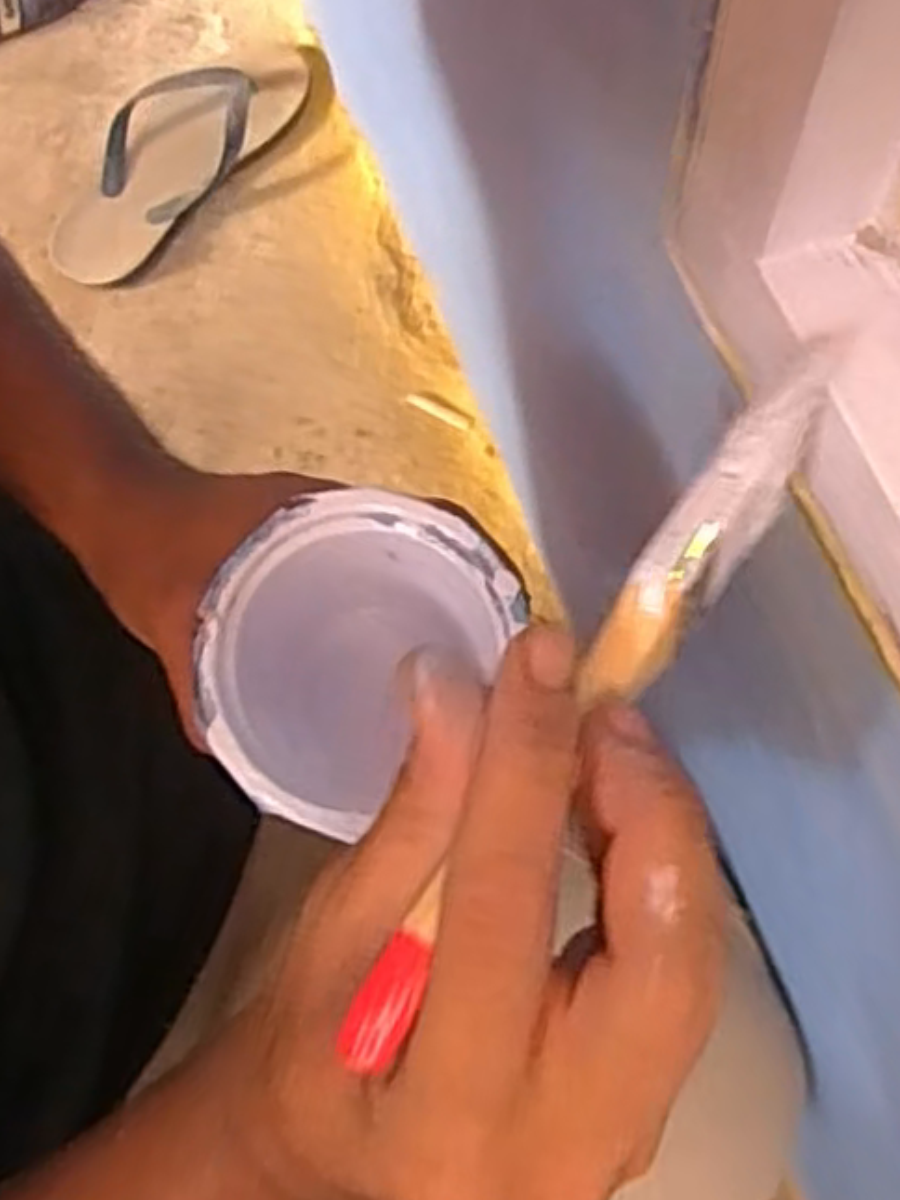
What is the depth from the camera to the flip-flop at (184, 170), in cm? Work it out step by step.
Opposite edges: (66, 279), (302, 48)
Real span parallel to the image plane ~ 26.3 cm
Span in the image = sqrt((302 - 66)**2 + (279 - 48)**2) = 330 px
Focal length ~ 1210 px
Distance from the camera = focal length * real span / span in the image = 1210 * 26.3 / 330 = 96.4 cm
